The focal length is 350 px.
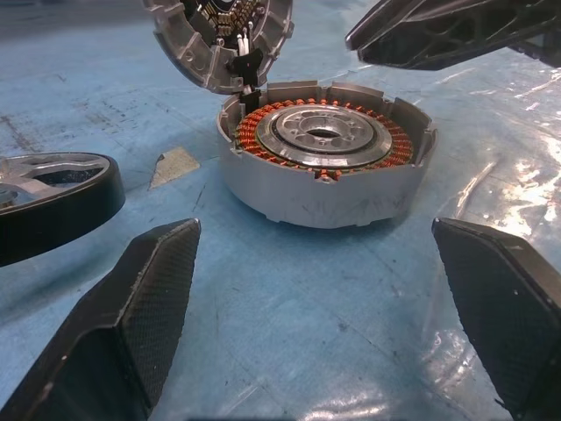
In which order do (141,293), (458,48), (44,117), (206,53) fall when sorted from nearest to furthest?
1. (141,293)
2. (458,48)
3. (206,53)
4. (44,117)

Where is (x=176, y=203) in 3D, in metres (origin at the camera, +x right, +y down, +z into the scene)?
(-0.046, -0.004, 0.153)

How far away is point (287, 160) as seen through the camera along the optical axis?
134mm

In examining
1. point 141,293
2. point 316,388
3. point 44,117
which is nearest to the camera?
point 141,293

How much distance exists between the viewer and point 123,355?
2.39 inches

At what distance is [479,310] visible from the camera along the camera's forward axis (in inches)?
3.06

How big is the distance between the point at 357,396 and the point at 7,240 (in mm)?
102

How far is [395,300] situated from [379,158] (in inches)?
2.11

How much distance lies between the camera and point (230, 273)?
0.124 meters

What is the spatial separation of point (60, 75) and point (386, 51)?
249 millimetres

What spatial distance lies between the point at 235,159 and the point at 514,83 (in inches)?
11.05

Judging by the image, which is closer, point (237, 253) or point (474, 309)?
point (474, 309)

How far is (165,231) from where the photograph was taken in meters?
0.085

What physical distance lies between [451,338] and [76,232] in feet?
0.402

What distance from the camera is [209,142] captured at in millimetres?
195

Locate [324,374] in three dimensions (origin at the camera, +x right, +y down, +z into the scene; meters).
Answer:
(0.012, 0.046, 0.098)

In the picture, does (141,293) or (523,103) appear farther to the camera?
(523,103)

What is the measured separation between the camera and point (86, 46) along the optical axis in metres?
0.318

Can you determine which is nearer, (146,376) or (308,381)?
(146,376)

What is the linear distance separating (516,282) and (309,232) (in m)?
0.084

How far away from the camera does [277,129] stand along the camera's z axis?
0.488ft

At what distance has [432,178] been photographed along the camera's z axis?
7.05 inches

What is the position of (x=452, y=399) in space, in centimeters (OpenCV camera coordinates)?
(4.8, 5.3, 9.7)
